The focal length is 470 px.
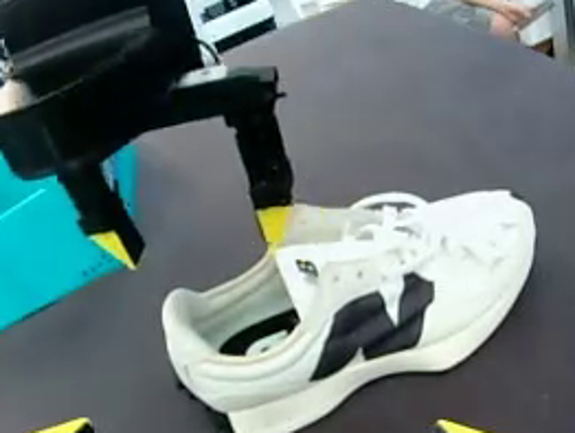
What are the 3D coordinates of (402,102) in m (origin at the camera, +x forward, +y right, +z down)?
(0.612, 0.158, -0.157)

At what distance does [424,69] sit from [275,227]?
516mm

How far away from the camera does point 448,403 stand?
0.288m

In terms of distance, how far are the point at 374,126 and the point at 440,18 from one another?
403 mm

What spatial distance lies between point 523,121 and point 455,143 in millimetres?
92

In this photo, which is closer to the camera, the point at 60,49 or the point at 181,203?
the point at 60,49

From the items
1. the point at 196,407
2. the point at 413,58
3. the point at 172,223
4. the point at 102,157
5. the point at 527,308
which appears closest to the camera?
the point at 102,157

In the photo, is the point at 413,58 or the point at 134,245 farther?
the point at 413,58

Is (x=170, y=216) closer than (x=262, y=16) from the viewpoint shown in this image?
Yes

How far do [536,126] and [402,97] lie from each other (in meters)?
0.200

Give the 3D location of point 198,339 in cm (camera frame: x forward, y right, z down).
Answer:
(27.9, -5.5, 7.6)

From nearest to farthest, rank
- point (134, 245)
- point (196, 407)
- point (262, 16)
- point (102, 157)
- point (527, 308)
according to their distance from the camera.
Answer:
1. point (102, 157)
2. point (134, 245)
3. point (527, 308)
4. point (196, 407)
5. point (262, 16)

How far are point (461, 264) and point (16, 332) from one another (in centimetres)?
53.2

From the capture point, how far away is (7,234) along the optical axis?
1.529ft

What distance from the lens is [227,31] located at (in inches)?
129.84

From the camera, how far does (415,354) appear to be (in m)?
0.296

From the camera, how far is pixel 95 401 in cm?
39.1

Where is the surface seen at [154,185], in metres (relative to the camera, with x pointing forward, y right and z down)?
(0.671, -0.196, -0.047)

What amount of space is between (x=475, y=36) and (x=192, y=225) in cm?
56.4

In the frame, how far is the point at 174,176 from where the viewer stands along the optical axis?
668mm

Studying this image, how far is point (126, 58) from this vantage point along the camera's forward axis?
14.3 centimetres

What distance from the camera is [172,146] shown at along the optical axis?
757mm

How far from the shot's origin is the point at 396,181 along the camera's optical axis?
19.25 inches
